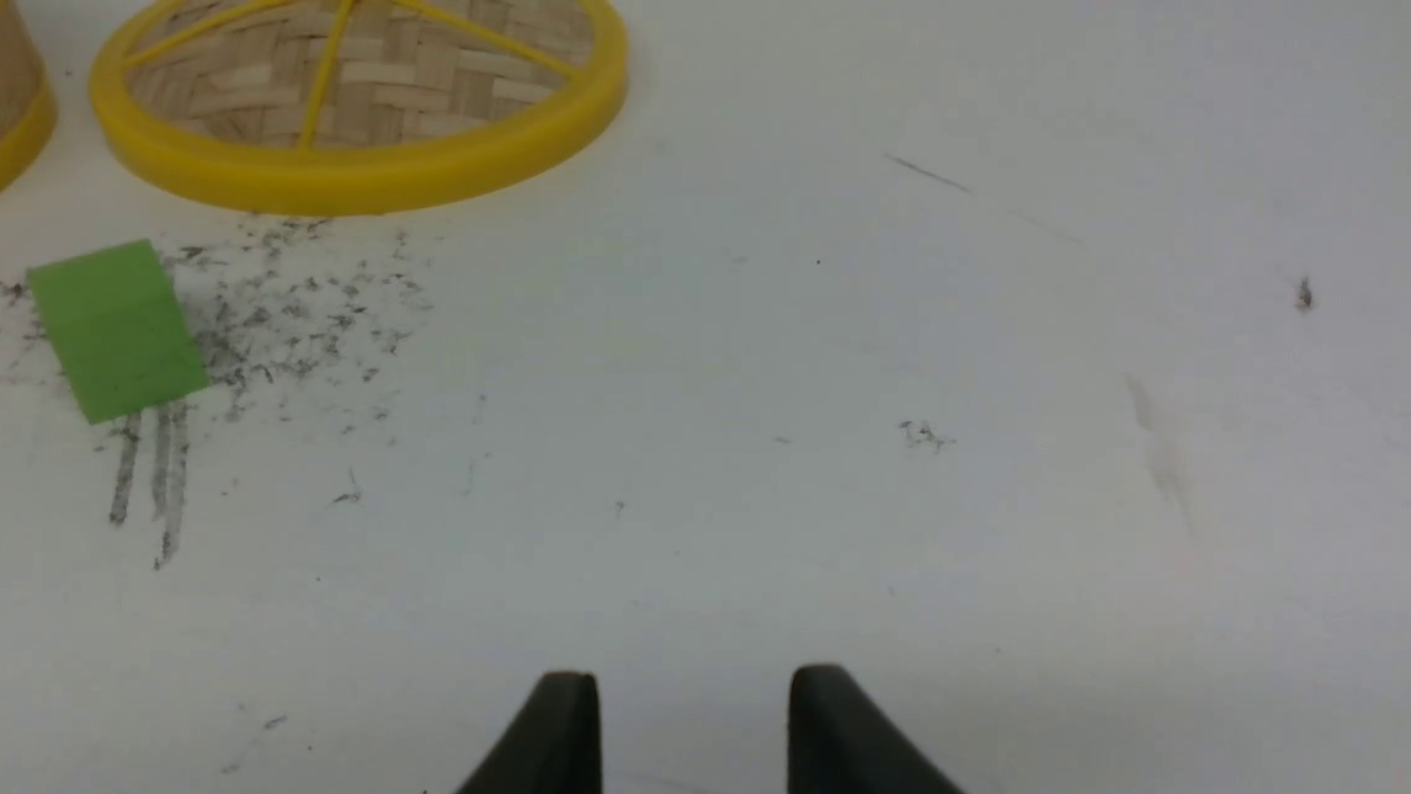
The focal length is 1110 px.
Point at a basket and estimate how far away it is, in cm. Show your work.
Location: (286, 106)
Endpoints: (95, 107), (619, 107)
Span in the image = 619 − 95 = 524 px
True span ≈ 21.0 cm
Distance from the camera = focal length × true span ÷ span in the image = 1110 × 21.0 ÷ 524 = 44.5 cm
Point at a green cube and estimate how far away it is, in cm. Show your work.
Location: (122, 342)
Endpoints: (88, 255), (147, 406)
Span in the image = √((147 − 88)² + (406 − 255)²) = 162 px
True span ≈ 4.6 cm
Distance from the camera = focal length × true span ÷ span in the image = 1110 × 4.6 ÷ 162 = 31.5 cm
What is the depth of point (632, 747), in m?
0.251
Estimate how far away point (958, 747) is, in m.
0.253
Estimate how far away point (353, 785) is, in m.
0.244
